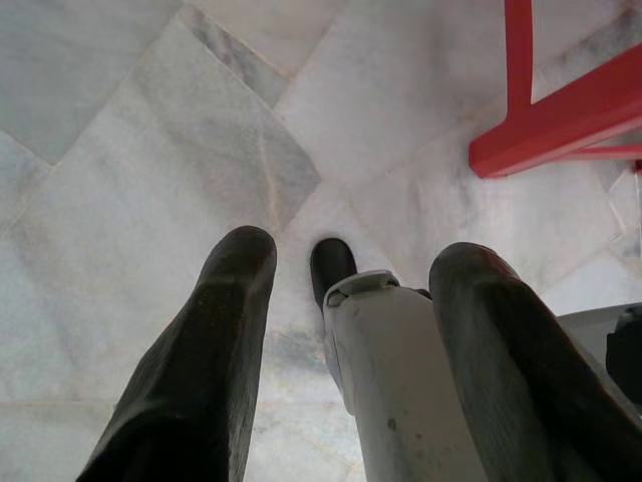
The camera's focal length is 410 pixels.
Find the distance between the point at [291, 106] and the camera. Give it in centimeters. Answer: Roughly 63.3 cm
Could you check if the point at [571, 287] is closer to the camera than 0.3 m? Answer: No
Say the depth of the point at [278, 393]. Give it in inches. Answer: Roughly 25.4 in
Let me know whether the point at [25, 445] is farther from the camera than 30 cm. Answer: Yes
